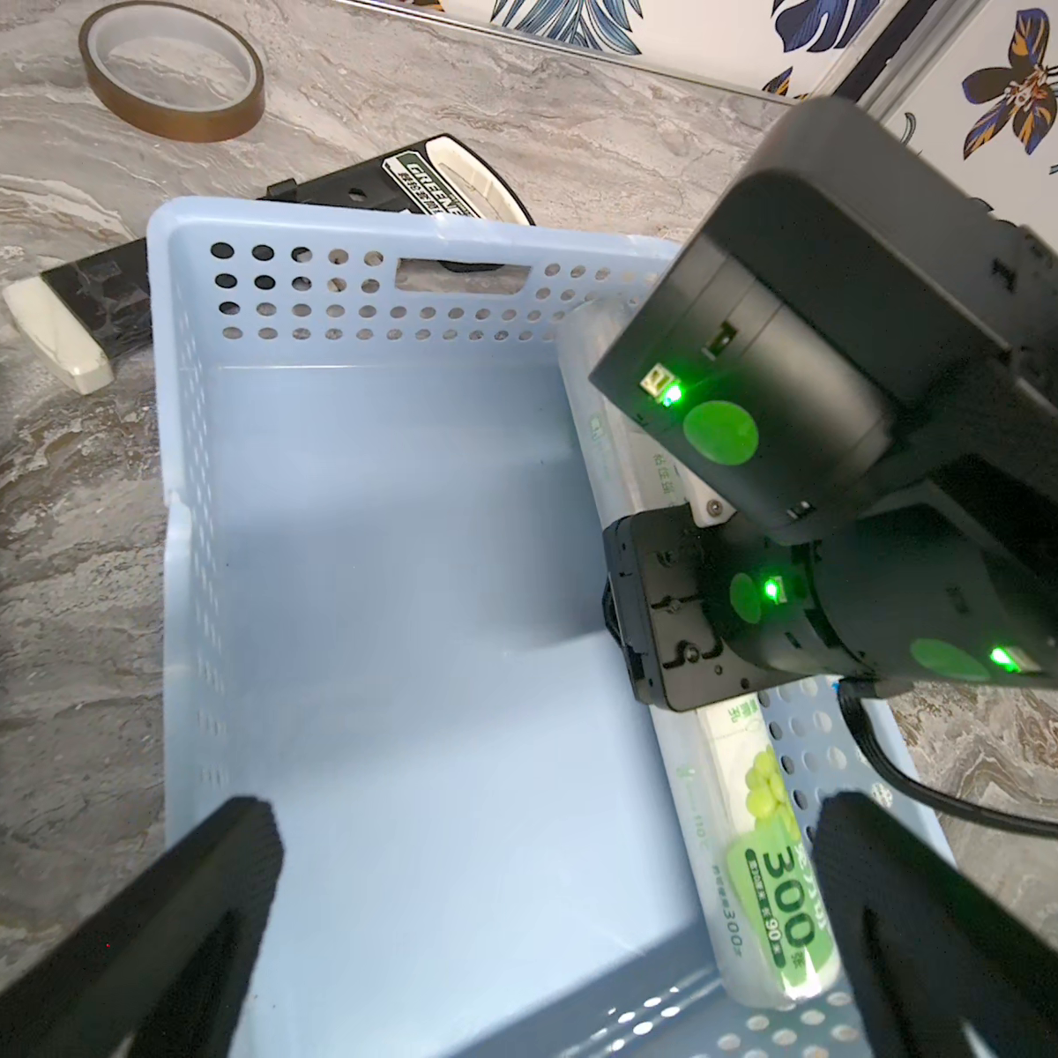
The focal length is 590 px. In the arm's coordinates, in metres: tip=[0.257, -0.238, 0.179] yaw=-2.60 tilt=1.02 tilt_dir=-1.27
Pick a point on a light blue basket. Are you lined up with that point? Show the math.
Light blue basket: at (394, 685)
Where the gripper would land if it went straight down: (393, 843)
Gap right in the picture ≈ -0.007 m
Gap up in the picture ≈ 0.056 m
Picture right, in the arm's axes = (cos(yaw), sin(yaw)) = (cos(-2.60), sin(-2.60)) = (-0.857, -0.516)
Picture up, in the arm's axes = (-sin(yaw), cos(yaw)) = (0.516, -0.857)
Move = gap right · picture right + gap up · picture up = -0.007 · (-0.857, -0.516) + 0.056 · (0.516, -0.857) = (0.035, -0.044) m
Target = tip + move = (0.257, -0.238) + (0.035, -0.044) = (0.292, -0.282) m
Length of the move = √(0.035² + (-0.044)²) = 0.056 m
Lined up (within 0.02 m)? 0.056 ≥ 0.02, so no
